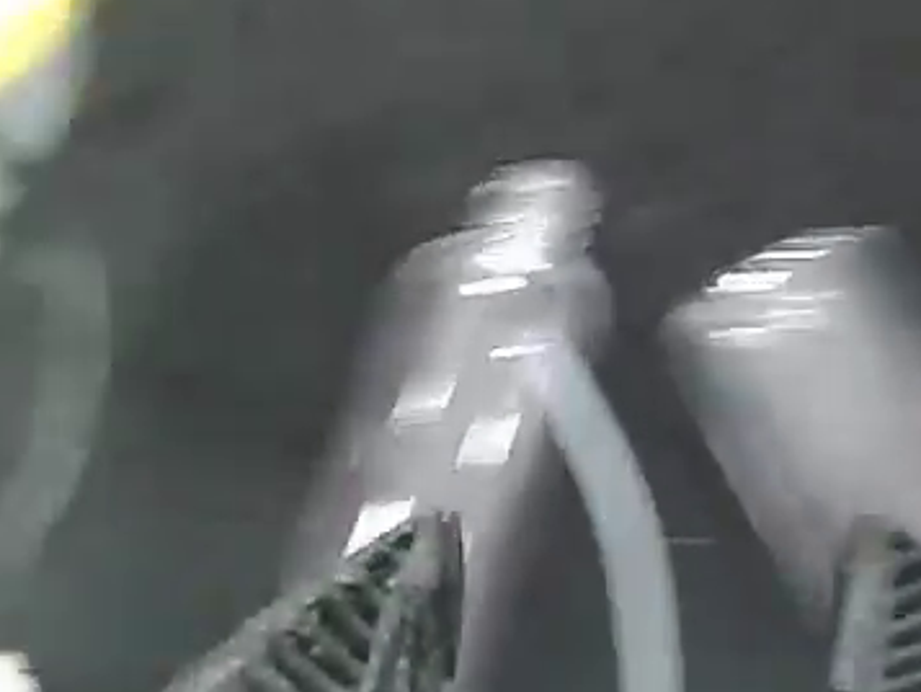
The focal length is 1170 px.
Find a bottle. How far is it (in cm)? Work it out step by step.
Location: (442, 432)
Edges: (351, 399), (555, 463)
Apparent size = √((555 − 351)² + (463 − 399)²) = 214 px
Actual size ≈ 4.7 cm
Distance = focal length × actual size / apparent size = 1170 × 4.7 / 214 = 25.7 cm
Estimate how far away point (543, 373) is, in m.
0.250
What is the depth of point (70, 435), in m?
0.261
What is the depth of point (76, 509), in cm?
25.7
